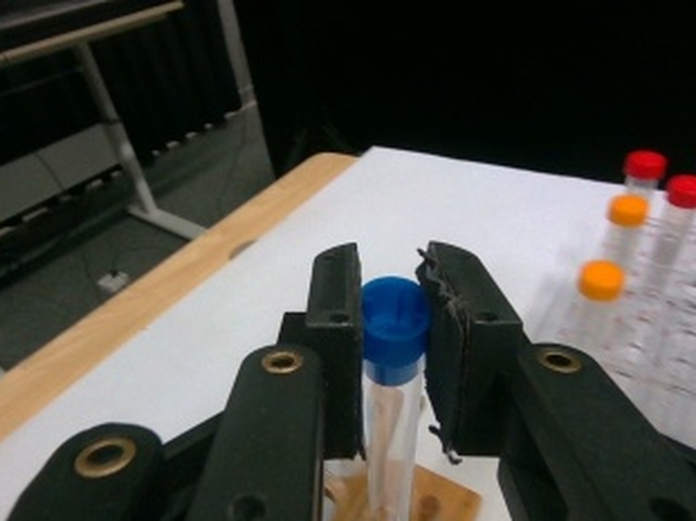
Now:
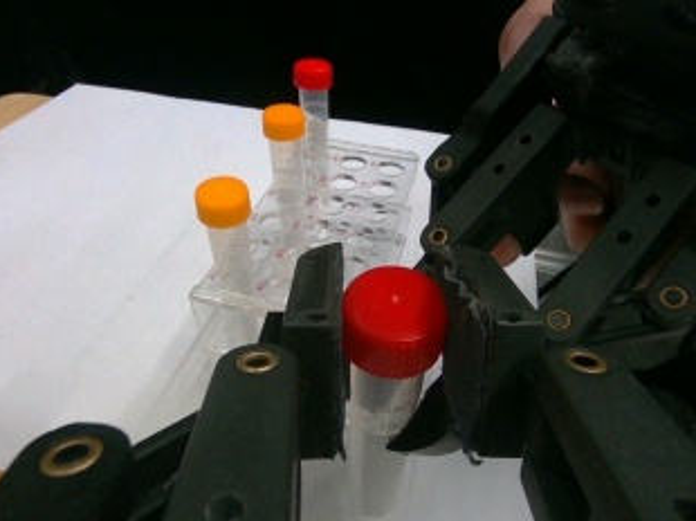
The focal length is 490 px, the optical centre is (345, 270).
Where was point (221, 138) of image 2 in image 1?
[503, 199]
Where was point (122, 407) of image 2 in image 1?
hidden
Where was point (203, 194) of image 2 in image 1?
[588, 275]
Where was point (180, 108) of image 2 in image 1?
[463, 171]
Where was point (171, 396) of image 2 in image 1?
hidden
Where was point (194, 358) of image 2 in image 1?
hidden
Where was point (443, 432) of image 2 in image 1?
moved
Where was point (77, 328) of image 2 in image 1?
hidden
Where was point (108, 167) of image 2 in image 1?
[413, 222]
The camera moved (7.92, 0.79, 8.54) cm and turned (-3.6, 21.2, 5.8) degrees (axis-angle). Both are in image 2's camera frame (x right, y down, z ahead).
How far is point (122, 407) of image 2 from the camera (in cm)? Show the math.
Match in image 1: hidden, so can't triangulate
Estimated depth ≈ 25.3 cm
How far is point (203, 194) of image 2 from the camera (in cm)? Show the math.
Match in image 1: (588, 275)
Lens distortion: small
Without the rotation = (588, 275) rotated by (3.6, -21.2, -5.8) degrees = (388, 231)
Disparity in x = 388 - 203 = 185 px
Pixels from centre = 388 - 345 = 43 px
Depth = (focal length * move right - pixels from centre * move ahead) / disparity = (490 * 7.92 - 43 * 8.54) / 185 = (3880.8 - 367.22) / 185 = 3513.58 / 185 = 19.0 cm
